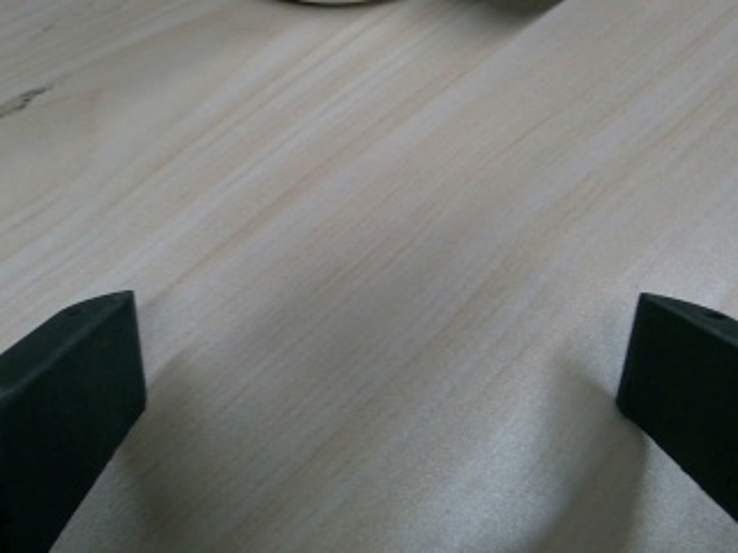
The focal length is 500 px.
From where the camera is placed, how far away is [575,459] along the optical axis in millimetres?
95

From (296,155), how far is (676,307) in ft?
0.29

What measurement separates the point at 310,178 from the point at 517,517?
0.277 feet

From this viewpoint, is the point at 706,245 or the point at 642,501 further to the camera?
the point at 706,245

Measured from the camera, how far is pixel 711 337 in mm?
71

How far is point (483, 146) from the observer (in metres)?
0.13

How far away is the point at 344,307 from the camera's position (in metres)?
0.11

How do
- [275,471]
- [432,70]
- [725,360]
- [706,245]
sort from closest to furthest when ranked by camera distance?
[725,360], [275,471], [706,245], [432,70]

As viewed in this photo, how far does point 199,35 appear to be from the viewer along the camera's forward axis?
14.3 cm

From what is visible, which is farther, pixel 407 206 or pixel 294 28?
pixel 294 28

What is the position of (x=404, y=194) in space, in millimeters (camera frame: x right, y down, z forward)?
(8, -20, 121)

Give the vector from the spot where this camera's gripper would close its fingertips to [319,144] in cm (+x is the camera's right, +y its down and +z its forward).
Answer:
(-1.5, -4.1, 1.3)

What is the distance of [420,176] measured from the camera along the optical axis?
12.4 centimetres

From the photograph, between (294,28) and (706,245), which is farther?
(294,28)

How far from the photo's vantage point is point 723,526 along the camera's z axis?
9.2cm

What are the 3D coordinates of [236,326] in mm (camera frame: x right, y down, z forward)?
(-28, 10, 103)

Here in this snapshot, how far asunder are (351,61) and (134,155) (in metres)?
0.07

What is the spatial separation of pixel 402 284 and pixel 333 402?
0.097 ft

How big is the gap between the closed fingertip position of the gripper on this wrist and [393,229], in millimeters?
19

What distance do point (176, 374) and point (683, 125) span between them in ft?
0.46

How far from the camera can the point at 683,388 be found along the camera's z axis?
0.08 metres

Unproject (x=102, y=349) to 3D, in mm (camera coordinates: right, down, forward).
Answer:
(-39, 11, 71)

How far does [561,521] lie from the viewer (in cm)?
9.0

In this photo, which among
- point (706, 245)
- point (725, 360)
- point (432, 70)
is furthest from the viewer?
point (432, 70)

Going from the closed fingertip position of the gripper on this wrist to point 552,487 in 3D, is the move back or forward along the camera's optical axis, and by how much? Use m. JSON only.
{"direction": "back", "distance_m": 0.021}

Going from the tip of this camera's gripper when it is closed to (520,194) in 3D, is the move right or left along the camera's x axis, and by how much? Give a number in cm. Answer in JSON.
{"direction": "right", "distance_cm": 3.4}

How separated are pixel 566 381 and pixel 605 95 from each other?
0.08 metres
